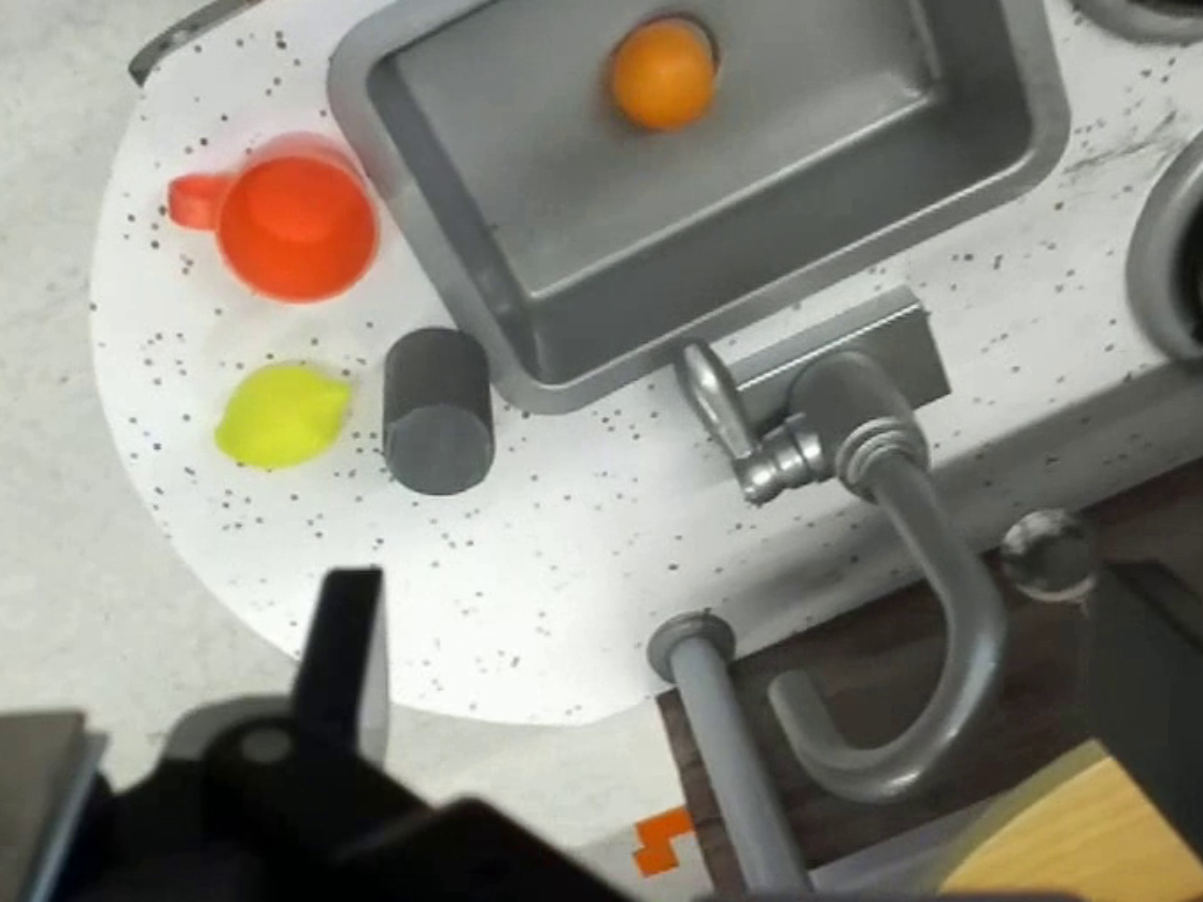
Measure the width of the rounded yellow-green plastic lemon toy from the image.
0.047 m
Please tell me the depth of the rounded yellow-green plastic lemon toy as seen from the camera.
0.522 m
